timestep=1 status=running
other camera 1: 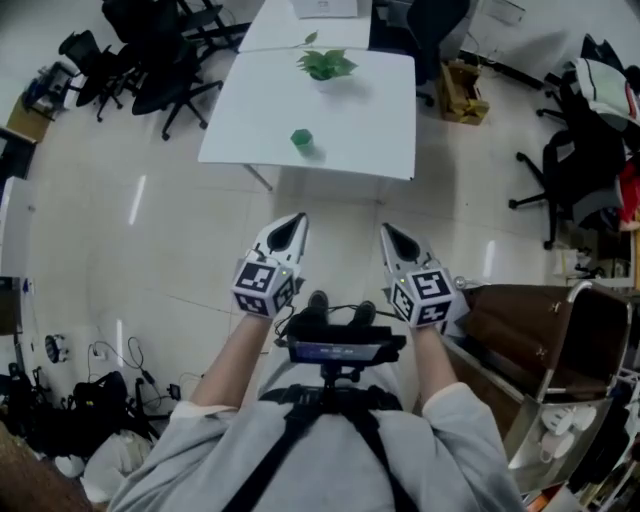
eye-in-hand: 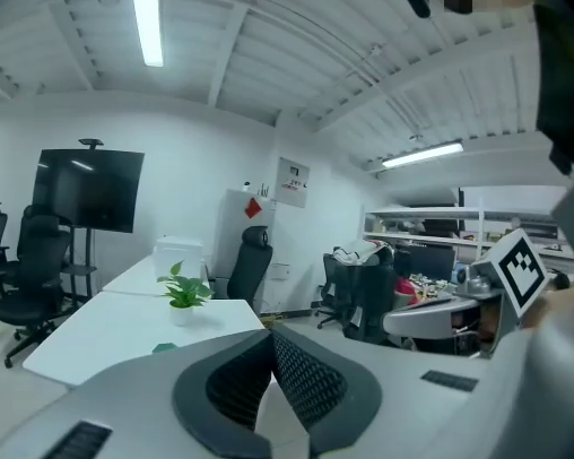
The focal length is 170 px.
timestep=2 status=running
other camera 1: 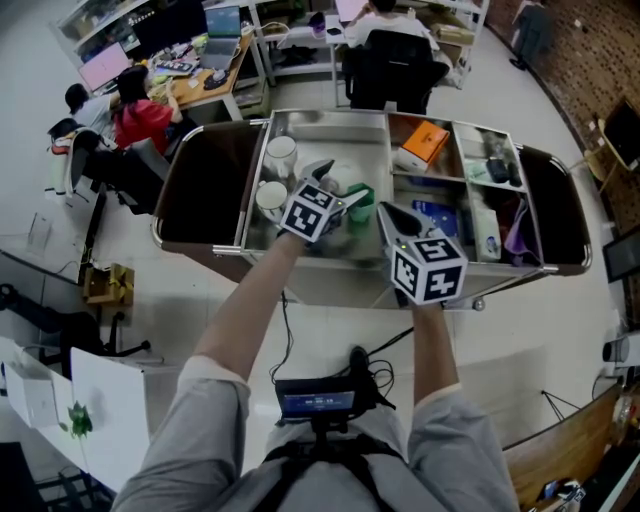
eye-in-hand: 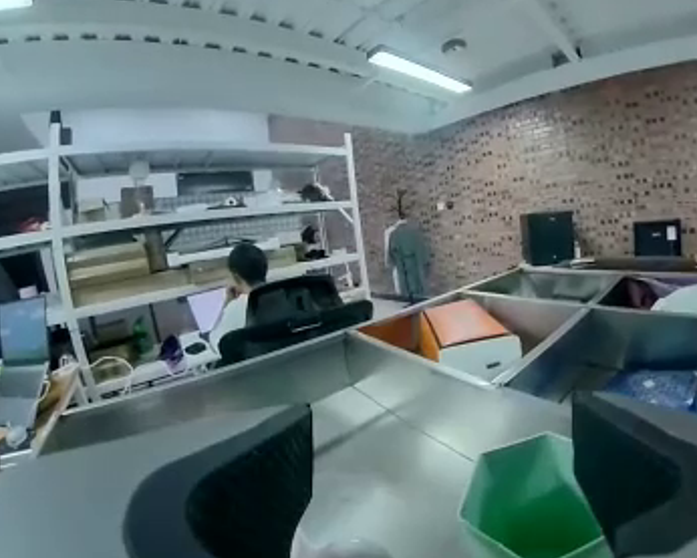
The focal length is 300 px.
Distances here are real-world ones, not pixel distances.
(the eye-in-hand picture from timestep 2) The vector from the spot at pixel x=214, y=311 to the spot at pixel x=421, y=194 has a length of 3.21 m.
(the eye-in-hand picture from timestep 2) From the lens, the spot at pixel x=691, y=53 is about 1.05 m away.
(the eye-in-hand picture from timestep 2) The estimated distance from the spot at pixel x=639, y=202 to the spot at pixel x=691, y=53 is 1.52 m.
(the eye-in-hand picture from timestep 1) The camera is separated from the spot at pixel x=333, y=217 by 2.69 m.
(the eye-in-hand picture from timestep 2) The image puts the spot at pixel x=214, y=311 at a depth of 1.62 m.
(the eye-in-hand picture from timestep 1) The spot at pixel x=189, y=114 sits 1.66 m from the camera.
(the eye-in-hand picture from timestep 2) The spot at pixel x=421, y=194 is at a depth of 4.00 m.
